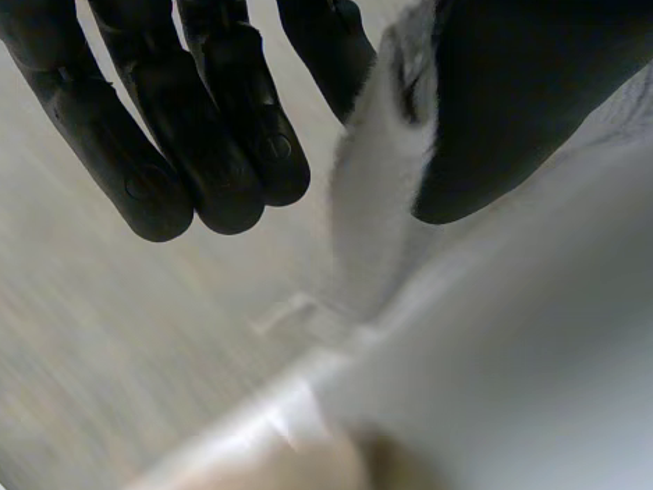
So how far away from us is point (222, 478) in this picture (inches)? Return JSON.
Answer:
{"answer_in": 11.8}
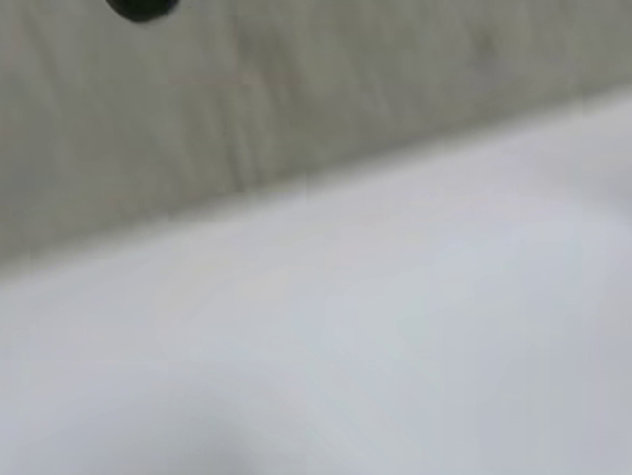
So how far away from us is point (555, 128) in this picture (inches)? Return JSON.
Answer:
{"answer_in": 25.5}
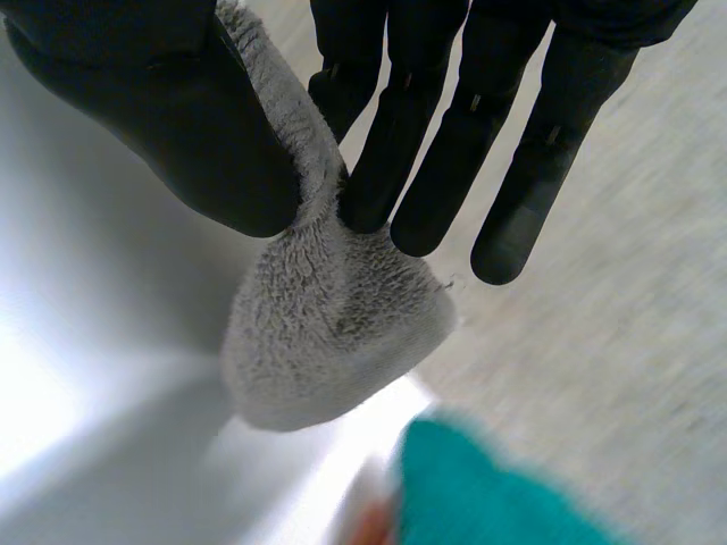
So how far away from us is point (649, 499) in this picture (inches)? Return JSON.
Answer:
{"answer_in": 19.4}
